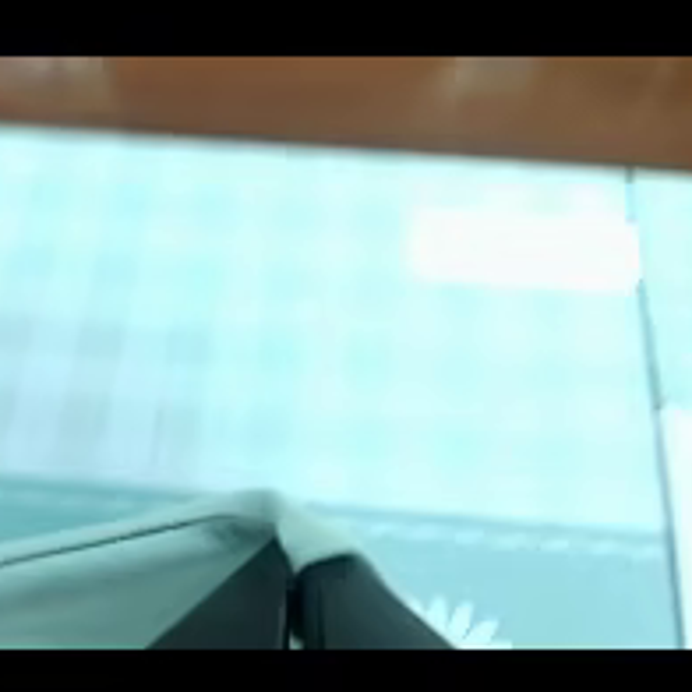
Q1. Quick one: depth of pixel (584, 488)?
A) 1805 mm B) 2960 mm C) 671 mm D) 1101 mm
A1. C

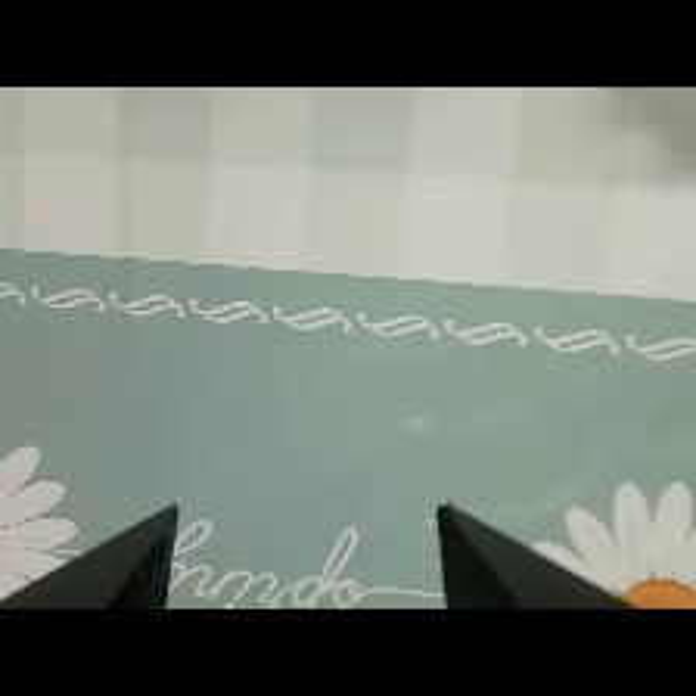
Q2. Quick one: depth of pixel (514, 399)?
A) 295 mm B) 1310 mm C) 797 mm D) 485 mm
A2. A

